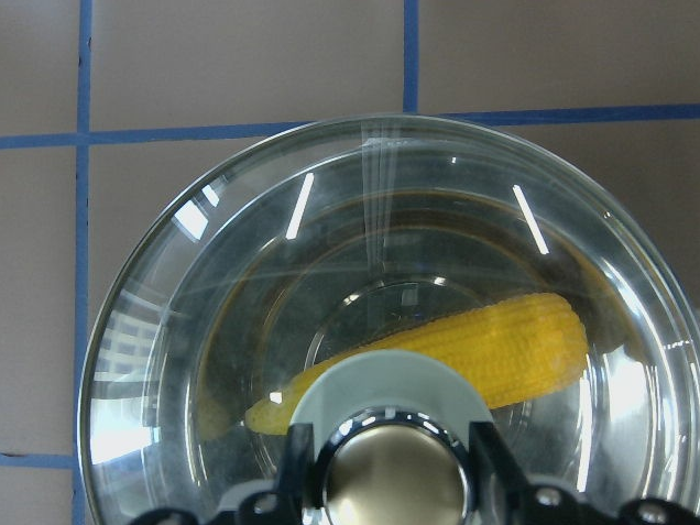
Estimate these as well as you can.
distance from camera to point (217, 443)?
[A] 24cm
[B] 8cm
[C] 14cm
A
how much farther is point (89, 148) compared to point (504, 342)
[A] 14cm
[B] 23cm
A
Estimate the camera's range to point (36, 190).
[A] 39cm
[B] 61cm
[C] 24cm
A
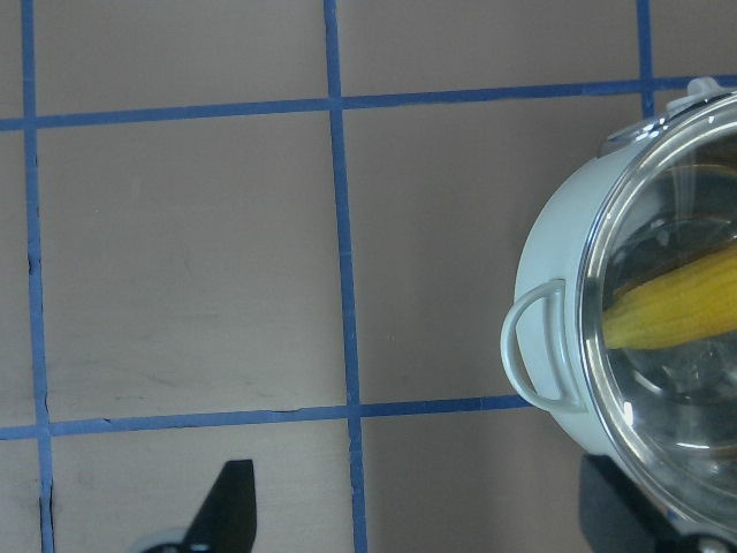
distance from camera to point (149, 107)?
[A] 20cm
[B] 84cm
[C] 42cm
C
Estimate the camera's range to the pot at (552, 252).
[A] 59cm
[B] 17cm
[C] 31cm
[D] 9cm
C
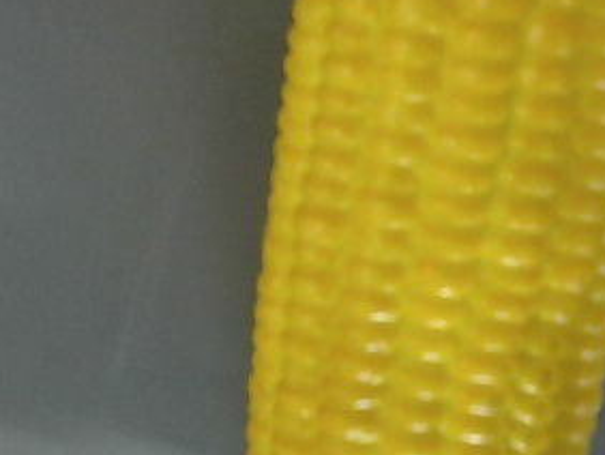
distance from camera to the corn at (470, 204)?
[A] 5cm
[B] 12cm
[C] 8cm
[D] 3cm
B
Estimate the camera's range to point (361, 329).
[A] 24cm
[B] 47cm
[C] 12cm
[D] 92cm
C
